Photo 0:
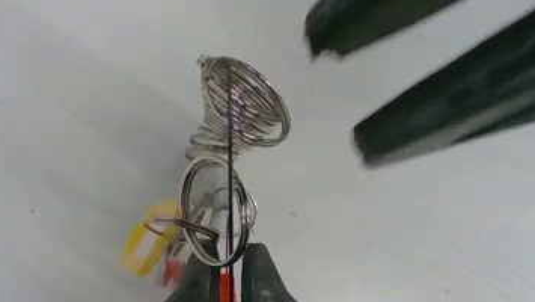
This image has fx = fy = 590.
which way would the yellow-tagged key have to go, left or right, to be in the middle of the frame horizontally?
Right
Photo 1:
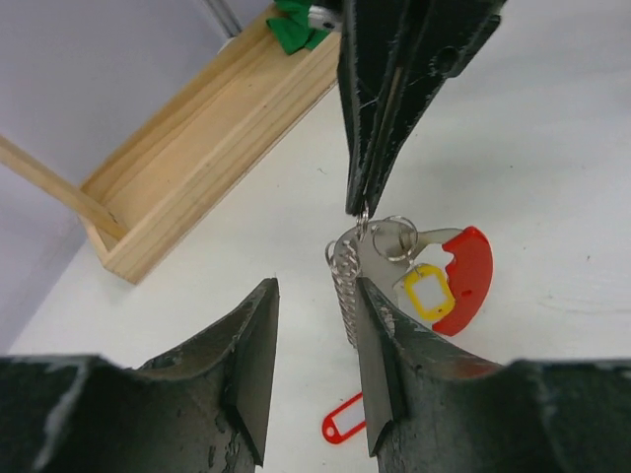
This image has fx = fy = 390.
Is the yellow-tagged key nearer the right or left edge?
Right
